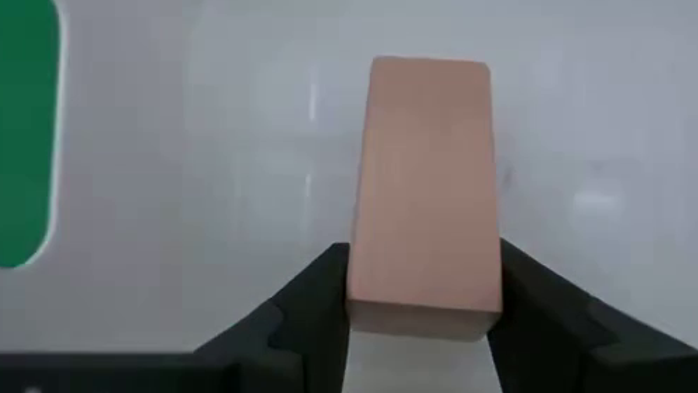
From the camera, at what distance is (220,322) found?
0.469 feet

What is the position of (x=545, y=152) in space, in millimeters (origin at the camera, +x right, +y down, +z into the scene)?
(61, -14, 137)

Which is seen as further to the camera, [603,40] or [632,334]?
[603,40]

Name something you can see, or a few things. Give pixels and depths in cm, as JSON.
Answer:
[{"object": "pale tan bar block", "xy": [425, 166], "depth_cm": 8.8}]

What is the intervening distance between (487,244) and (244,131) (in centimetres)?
9.4

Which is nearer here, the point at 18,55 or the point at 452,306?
the point at 452,306

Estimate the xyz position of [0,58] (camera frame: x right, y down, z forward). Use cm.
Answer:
(-12.3, -4.9, 16.1)

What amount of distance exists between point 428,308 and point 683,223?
0.102 m

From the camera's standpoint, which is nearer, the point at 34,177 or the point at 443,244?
the point at 443,244

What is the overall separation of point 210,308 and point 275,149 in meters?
0.054

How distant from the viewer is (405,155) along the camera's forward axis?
8.9 centimetres

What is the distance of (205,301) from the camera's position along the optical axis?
0.144 metres

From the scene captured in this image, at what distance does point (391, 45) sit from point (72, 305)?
0.438 feet

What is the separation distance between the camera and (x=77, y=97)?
0.156 m

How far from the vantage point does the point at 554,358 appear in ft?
0.214

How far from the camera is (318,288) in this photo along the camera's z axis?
0.079 m

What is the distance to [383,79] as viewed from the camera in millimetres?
95

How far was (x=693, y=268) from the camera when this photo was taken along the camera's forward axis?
130 millimetres
